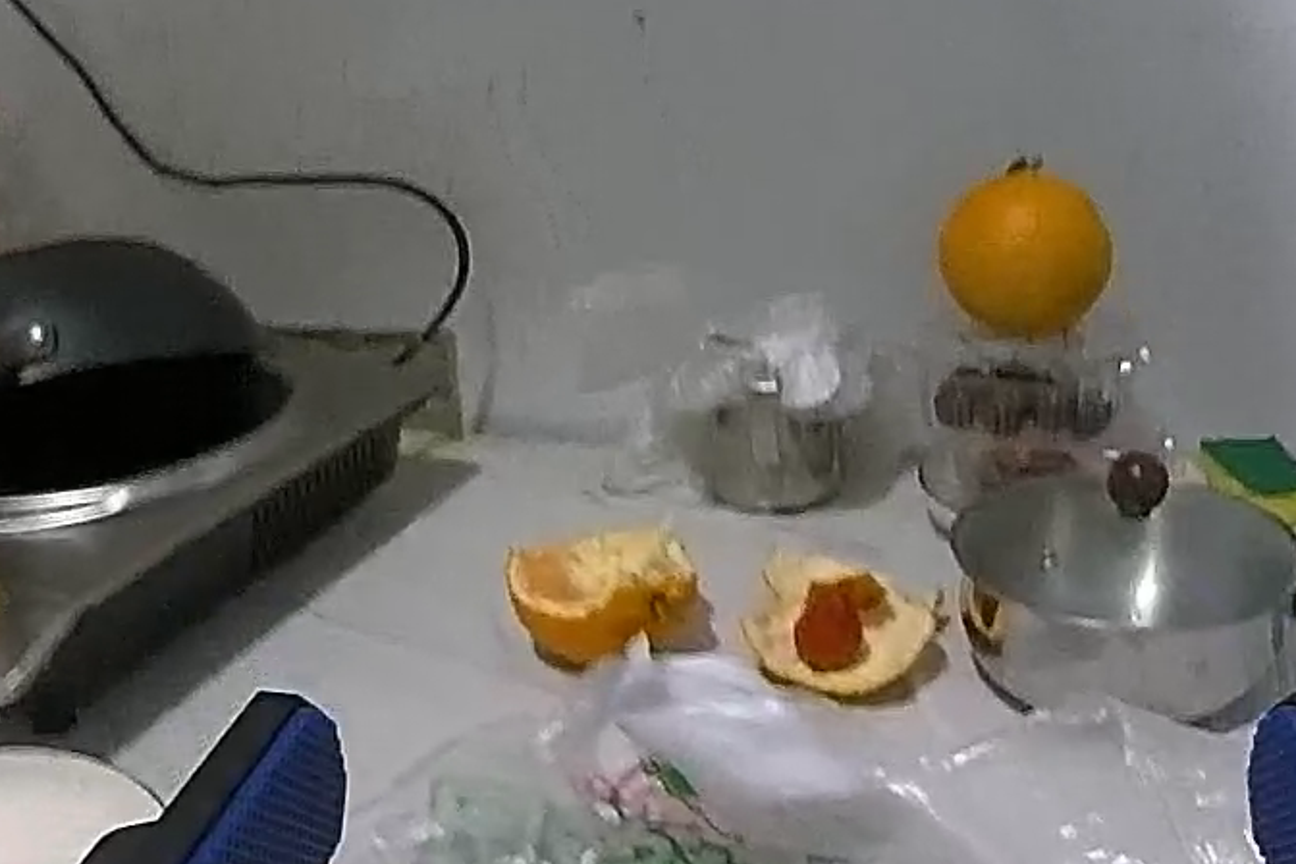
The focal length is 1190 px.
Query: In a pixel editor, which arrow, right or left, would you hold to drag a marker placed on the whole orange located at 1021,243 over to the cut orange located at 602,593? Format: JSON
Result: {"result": "left"}
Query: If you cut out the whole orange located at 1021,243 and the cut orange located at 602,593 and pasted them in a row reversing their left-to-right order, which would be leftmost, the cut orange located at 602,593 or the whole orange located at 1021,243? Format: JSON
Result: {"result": "the whole orange"}
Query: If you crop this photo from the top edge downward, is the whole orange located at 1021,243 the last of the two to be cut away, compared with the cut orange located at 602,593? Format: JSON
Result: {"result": "no"}
